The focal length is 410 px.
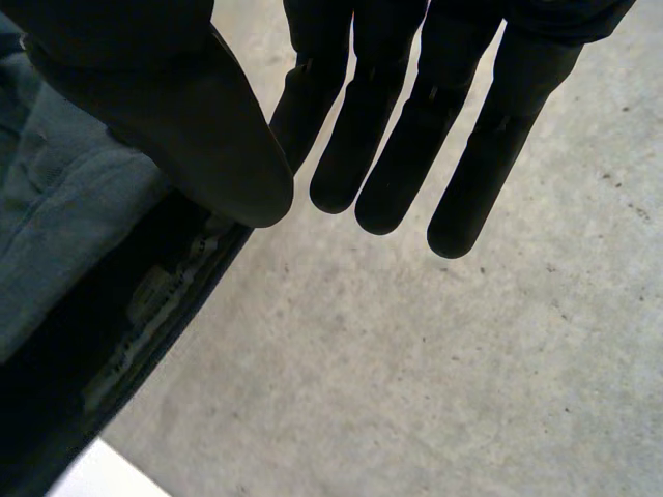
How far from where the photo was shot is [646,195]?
67.3cm

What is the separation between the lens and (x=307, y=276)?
28.49 inches

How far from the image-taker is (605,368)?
632 mm

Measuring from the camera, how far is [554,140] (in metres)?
0.711

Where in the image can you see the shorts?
(63, 239)

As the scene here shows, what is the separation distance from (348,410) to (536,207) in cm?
46.6

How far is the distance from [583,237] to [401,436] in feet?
1.458

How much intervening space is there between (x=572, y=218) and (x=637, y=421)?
325mm

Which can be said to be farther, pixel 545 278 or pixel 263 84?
pixel 263 84

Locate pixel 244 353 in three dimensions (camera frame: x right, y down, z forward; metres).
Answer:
(-0.145, 0.189, 0.712)

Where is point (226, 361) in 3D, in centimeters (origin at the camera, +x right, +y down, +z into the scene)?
(-17.8, 20.5, 71.4)

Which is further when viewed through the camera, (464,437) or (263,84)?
(263,84)

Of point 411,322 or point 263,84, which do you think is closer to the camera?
point 411,322

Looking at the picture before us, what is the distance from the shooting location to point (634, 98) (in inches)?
27.80

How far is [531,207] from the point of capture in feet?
2.280

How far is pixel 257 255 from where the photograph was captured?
0.743m

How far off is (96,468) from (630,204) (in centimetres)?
96.8

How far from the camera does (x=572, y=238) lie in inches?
26.62
